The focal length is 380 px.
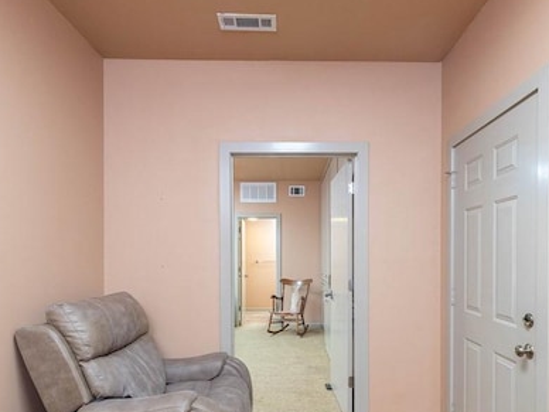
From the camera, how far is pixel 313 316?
21.3ft

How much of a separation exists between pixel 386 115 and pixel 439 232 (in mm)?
929

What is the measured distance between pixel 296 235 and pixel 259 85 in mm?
4287

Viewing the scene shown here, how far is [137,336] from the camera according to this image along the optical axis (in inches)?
91.9

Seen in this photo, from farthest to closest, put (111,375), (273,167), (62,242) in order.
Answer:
1. (273,167)
2. (62,242)
3. (111,375)

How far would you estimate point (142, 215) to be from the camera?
109 inches

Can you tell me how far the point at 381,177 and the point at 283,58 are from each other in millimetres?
1095

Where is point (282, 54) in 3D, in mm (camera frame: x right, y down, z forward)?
(58, -1037, 2751)

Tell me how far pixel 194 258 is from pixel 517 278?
198 cm

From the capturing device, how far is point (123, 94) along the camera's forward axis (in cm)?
284

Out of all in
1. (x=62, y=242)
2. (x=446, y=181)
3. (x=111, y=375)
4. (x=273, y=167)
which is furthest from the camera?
(x=273, y=167)

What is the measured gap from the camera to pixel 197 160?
2.80m

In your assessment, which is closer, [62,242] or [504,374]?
[504,374]

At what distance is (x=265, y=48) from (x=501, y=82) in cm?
146

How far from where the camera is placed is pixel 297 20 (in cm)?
235

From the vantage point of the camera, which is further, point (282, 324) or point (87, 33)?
point (282, 324)

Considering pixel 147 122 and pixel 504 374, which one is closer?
pixel 504 374

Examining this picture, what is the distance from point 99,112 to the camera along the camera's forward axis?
277 cm

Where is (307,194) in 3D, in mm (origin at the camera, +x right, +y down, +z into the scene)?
(607, -180, 6916)

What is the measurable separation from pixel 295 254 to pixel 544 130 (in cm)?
540

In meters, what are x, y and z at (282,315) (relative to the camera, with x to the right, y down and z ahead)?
(0.12, 1.67, 5.70)

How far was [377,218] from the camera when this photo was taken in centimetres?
275

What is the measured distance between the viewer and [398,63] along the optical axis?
9.34 ft
